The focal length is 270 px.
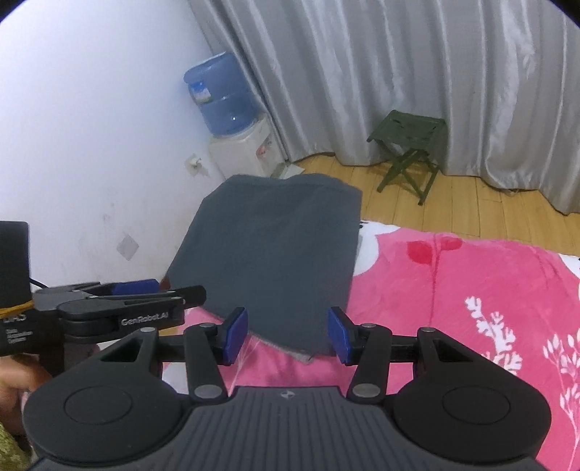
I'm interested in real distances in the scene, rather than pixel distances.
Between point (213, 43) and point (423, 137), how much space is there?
106.9 centimetres

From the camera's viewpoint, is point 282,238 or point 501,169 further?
point 501,169

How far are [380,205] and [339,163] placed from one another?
400 mm

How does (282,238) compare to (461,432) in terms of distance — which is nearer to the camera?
(461,432)

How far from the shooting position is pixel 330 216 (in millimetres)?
368

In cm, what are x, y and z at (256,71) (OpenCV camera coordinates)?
(-15.5, -83.8, 107.9)

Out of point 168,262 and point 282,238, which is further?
point 168,262

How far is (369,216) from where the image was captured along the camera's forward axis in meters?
1.108

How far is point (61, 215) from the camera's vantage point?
70.0 centimetres

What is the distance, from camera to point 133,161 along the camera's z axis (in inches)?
36.63

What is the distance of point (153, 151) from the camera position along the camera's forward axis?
100.4 cm

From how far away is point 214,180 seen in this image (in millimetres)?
1371

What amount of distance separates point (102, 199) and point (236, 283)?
0.838 metres

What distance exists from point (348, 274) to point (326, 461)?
0.298 m

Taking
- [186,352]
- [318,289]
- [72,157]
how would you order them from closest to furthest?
1. [186,352]
2. [318,289]
3. [72,157]

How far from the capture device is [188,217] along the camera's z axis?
1269 mm

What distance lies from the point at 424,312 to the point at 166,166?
44.97 inches

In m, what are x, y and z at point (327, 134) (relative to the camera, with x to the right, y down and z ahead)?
(0.200, -0.597, 1.325)

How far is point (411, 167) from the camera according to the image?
1.202 m

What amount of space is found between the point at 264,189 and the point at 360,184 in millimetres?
928

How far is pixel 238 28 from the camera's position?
89.5cm

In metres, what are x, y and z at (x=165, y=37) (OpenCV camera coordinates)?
(-0.559, -0.957, 0.848)

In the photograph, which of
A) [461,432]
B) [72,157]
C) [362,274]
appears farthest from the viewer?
[72,157]
